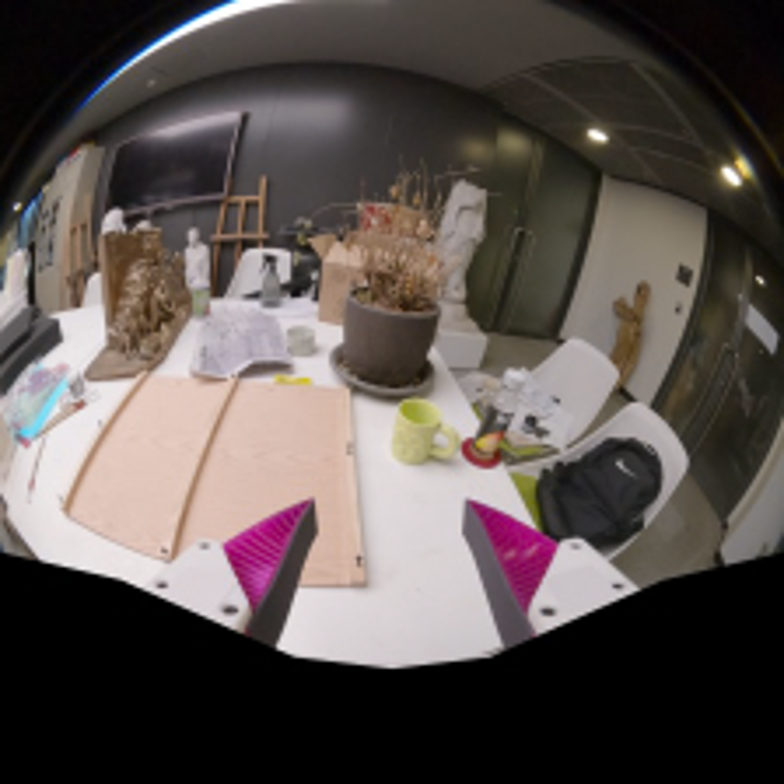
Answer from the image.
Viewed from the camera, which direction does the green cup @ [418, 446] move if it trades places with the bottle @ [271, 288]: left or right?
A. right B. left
B. left

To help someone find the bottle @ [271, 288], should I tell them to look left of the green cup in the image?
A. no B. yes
B. yes

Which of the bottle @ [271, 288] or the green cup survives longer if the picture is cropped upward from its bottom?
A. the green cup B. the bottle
B. the bottle

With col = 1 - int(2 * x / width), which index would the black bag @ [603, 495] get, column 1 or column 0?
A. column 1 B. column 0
B. column 0

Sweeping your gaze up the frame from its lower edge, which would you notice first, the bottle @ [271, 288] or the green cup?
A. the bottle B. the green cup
B. the green cup

